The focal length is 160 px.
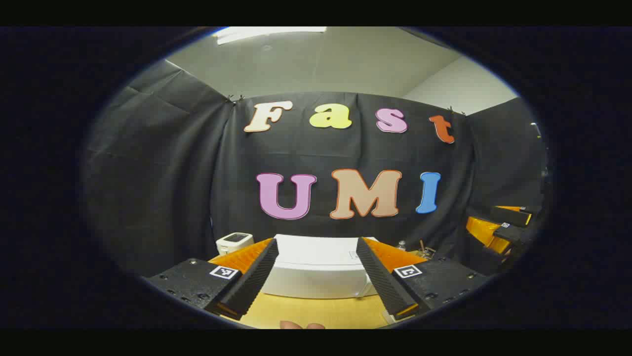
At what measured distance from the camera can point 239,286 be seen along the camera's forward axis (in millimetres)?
56

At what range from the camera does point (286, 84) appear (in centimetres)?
124.9

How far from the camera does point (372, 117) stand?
663mm

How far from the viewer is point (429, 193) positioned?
0.623 metres

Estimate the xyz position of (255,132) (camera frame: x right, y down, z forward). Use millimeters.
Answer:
(-293, -263, 688)

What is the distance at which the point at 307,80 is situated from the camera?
118.0 cm

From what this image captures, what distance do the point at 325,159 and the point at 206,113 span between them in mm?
663

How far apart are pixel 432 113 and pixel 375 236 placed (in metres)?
0.835

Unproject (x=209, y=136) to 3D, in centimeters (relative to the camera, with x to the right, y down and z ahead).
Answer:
(-55.3, -26.3, 65.2)

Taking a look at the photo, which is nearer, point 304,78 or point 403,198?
point 403,198

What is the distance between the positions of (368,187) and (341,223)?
8.39 inches

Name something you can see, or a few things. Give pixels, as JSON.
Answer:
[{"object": "yellow table", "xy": [321, 312]}, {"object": "white microwave oven", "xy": [316, 269]}]

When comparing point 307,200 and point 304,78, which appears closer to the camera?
point 307,200

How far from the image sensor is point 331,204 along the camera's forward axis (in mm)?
672

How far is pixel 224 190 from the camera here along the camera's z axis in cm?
68.2

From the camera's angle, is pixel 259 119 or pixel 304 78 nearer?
pixel 259 119

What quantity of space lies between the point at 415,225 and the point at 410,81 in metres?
1.865

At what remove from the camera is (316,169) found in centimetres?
67.7
